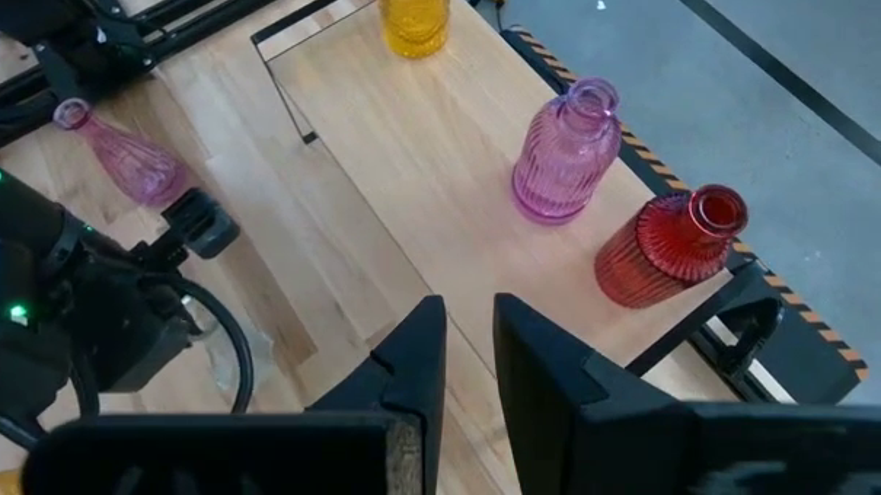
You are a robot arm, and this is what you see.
(1) If the ribbed red vase seen at (666, 252) and the yellow vase seen at (417, 5) were packed in a box in reverse order from how the photo shows them, which side would the ribbed red vase seen at (666, 252) be on, left or right?
[a] left [b] right
Solution: [a]
(2) Looking from the camera, on which side of the ribbed red vase seen at (666, 252) would you fail to find the yellow vase seen at (417, 5), left or right?
[a] left [b] right
Solution: [b]
(3) If a gradient fades the image to black at its bottom edge, which of the ribbed red vase seen at (666, 252) or the yellow vase seen at (417, 5) would be dimmed more?
[a] the yellow vase [b] the ribbed red vase
Solution: [b]
